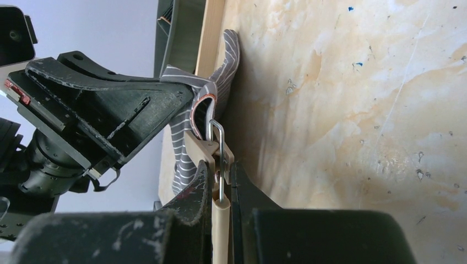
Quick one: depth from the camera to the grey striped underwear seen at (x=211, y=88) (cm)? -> About 17.4 centimeters.
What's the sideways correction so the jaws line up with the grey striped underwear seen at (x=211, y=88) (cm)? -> Left by 1.2 centimeters.
